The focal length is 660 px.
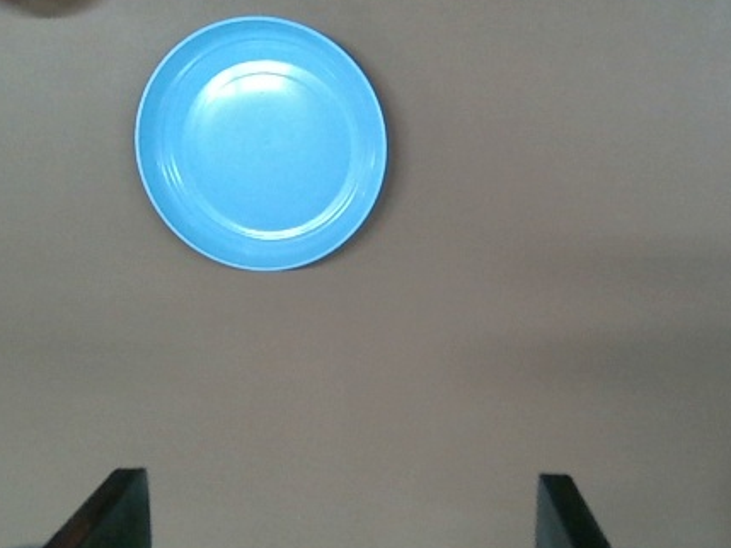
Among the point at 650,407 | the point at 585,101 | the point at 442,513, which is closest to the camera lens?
the point at 585,101

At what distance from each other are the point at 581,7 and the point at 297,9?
220 millimetres

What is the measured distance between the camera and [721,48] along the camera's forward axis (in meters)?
0.49

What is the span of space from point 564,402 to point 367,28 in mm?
354

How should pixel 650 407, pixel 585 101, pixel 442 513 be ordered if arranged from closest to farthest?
pixel 585 101
pixel 650 407
pixel 442 513

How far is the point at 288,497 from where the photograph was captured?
61.2 centimetres

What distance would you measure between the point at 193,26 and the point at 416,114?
0.621 feet

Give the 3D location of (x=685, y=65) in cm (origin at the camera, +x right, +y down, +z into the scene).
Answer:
(24.9, -16.3, 49.5)

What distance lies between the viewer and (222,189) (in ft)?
1.77

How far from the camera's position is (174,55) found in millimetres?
502

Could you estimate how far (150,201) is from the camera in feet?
1.82

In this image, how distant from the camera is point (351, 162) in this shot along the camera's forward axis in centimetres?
52.4

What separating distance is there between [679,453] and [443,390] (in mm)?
216

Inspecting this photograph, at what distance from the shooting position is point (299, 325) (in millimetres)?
570

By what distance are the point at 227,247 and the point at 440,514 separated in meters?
0.31

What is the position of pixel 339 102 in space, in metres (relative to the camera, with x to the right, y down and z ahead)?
(-0.020, -0.134, 0.513)

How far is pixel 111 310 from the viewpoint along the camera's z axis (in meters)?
0.58

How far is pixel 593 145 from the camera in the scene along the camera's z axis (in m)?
0.52

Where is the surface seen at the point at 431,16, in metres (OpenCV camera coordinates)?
(0.051, -0.200, 0.501)

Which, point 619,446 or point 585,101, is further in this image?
point 619,446

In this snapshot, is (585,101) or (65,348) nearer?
(585,101)

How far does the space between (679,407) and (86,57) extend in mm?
576
